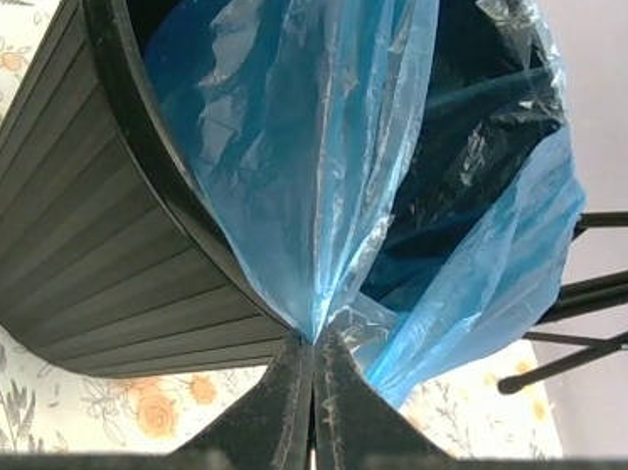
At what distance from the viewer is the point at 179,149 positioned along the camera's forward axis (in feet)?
0.594

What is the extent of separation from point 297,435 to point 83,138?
16.2 cm

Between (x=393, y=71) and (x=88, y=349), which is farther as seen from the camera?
(x=88, y=349)

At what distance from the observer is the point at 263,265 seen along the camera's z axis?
0.153 meters

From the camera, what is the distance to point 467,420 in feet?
2.079

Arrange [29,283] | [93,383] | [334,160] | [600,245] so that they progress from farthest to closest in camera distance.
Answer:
[600,245]
[93,383]
[29,283]
[334,160]

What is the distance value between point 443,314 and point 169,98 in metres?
0.107

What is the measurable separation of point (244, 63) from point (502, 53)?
0.182m

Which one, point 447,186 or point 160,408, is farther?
point 160,408

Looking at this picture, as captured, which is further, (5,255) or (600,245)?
(600,245)

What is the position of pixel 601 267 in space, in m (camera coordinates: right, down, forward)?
(0.306, 0.034, 0.697)

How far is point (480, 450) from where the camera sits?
0.635 m

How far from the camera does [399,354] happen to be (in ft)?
0.588

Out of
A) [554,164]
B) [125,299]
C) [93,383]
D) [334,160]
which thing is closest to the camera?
[334,160]

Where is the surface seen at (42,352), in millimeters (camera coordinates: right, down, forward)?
(-159, 69, 386)

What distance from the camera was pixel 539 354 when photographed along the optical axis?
0.744m

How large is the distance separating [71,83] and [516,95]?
208 mm

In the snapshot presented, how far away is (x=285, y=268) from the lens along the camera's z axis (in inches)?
5.75

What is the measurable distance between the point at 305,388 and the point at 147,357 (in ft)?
0.759

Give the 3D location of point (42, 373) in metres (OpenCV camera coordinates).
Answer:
(-0.165, 0.084, 0.399)

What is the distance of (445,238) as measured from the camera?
32.8 cm

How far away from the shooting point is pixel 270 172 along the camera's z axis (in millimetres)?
164
